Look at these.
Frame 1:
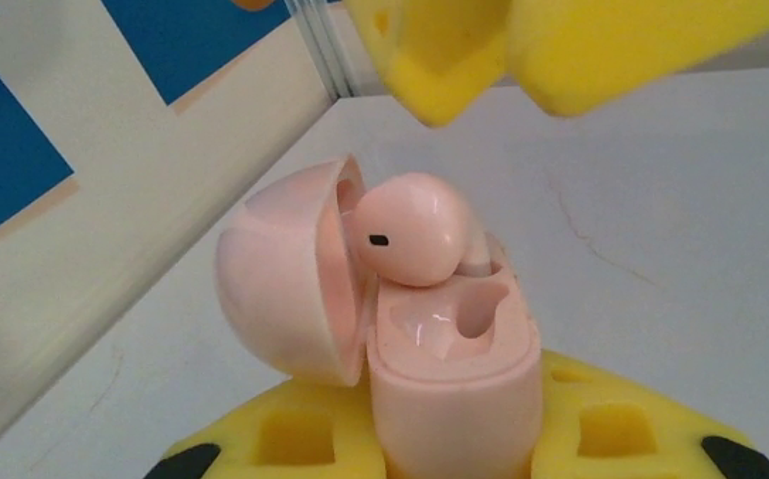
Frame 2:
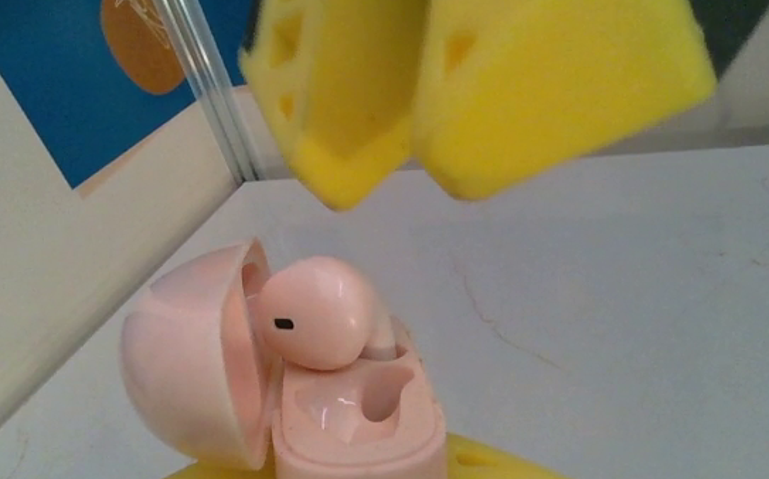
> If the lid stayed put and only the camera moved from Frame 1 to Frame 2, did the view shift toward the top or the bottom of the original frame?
the top
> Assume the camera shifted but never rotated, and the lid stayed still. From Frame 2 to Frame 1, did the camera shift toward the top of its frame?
no
